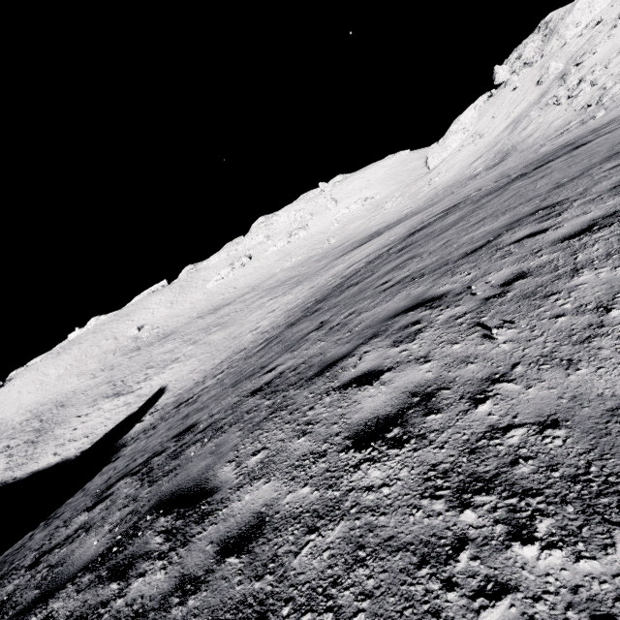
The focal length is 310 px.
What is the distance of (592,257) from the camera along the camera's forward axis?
3422 millimetres

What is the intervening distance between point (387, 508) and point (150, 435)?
14864 mm

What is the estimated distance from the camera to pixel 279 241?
73.2m

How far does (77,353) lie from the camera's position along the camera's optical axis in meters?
63.5

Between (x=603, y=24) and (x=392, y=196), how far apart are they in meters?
33.4

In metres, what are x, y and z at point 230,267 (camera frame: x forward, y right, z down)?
(73.19, -18.87, -9.95)

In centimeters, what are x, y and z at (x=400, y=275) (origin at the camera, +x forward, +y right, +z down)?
(878, 257, -97)

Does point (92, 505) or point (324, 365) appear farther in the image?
point (92, 505)

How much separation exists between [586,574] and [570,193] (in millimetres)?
8027

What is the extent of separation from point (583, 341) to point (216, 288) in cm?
7229

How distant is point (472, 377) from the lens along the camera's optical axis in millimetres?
2656

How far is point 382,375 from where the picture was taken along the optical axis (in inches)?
139

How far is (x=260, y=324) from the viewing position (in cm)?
2895

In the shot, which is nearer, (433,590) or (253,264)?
(433,590)

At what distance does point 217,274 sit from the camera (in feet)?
240

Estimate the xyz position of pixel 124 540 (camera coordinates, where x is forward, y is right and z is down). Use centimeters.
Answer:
(329, -197, 244)

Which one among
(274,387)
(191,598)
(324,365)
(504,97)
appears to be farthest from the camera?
(504,97)

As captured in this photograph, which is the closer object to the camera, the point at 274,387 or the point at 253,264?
the point at 274,387

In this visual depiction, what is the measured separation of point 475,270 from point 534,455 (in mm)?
3883

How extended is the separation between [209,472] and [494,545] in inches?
122

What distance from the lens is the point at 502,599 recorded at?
124 cm

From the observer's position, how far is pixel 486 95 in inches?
2354

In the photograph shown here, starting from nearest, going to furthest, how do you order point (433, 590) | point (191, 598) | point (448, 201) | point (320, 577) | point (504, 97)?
point (433, 590) → point (320, 577) → point (191, 598) → point (448, 201) → point (504, 97)
